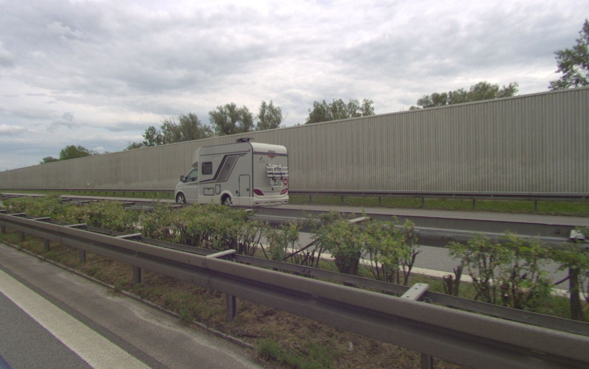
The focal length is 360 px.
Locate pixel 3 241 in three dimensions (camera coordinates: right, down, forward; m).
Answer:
(-7.78, 1.48, 9.28)

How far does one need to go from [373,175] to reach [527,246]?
1616 centimetres

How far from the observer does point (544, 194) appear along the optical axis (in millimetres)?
12972

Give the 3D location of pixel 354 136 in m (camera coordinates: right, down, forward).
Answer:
(3.19, -2.50, 19.44)

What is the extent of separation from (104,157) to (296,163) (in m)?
35.0

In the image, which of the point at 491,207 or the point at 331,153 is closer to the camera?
the point at 331,153

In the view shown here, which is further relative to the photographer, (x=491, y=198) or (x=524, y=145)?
(x=524, y=145)

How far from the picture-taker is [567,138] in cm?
1408

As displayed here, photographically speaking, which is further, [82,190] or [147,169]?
[82,190]

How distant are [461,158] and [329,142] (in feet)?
21.9

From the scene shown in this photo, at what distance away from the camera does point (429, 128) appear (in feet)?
56.2

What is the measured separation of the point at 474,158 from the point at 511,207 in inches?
104

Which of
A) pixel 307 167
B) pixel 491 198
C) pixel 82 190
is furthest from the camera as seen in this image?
pixel 82 190

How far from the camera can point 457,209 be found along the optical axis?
14.9 meters

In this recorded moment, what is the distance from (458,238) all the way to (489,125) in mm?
14320

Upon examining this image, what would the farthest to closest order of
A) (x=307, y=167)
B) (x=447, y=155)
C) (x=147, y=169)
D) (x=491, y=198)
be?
(x=147, y=169) > (x=447, y=155) > (x=491, y=198) > (x=307, y=167)

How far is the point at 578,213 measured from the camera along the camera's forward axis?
1272 centimetres

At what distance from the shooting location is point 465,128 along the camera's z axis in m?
16.2

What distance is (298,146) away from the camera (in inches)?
467

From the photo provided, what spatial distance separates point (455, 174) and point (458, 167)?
0.98ft

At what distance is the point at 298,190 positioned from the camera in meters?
11.9

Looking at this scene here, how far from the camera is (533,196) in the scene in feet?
43.3

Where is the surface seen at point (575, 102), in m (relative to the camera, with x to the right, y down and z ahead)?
(10.44, -2.97, 13.90)
